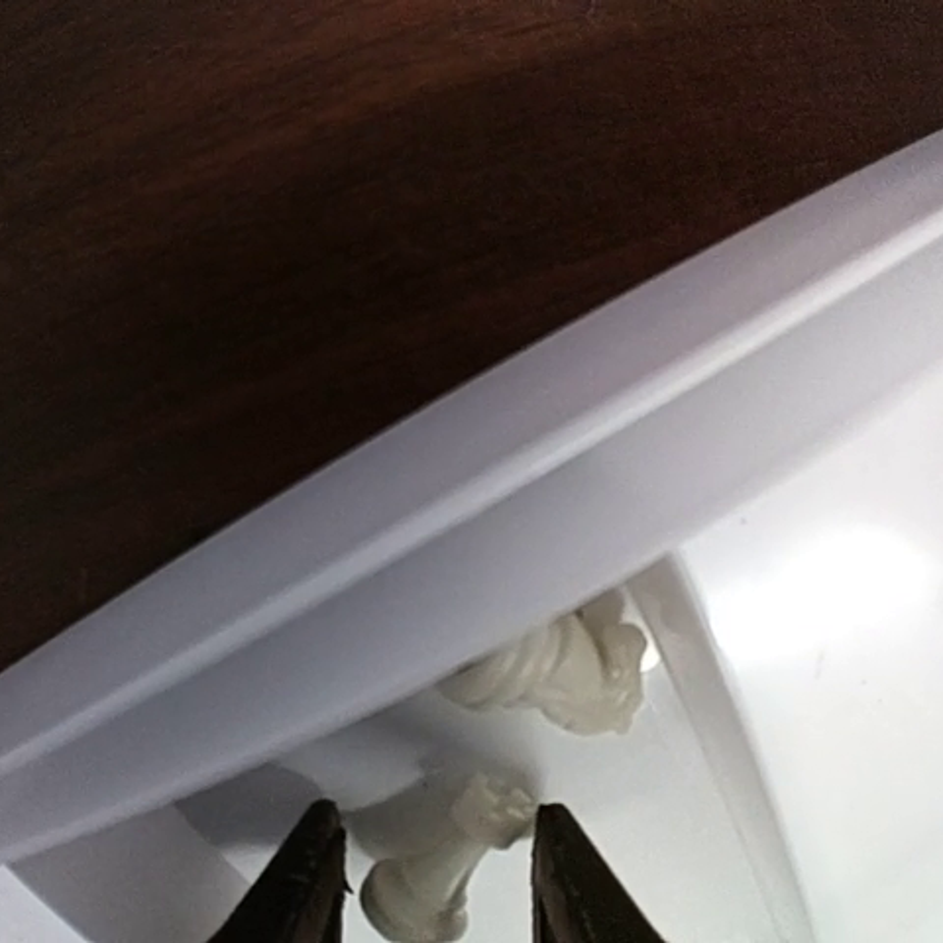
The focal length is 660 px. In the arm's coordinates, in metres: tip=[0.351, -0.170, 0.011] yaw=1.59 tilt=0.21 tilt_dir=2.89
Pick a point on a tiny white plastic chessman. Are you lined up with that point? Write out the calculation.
Tiny white plastic chessman: at (413, 894)
Going straight down, the gripper lands at: (442, 834)
Gap right in the image ≈ -0.005 m
Gap up in the image ≈ -0.007 m
Image right, in the arm's axes = (cos(yaw), sin(yaw)) = (cos(1.59), sin(1.59)) = (-0.019, 1.000)
Image up, in the arm's axes = (-sin(yaw), cos(yaw)) = (-1.000, -0.019)
Move = gap right × image right + gap up × image up = -0.005 × (-0.019, 1.000) + (-0.007) × (-1.000, -0.019) = (0.007, -0.005) m
Target = tip + move = (0.351, -0.170) + (0.007, -0.005) = (0.358, -0.175) m
Length of the move = √(0.007² + (-0.005)²) = 0.009 m
Lined up (within 0.02 m)? 0.009 < 0.02, so yes
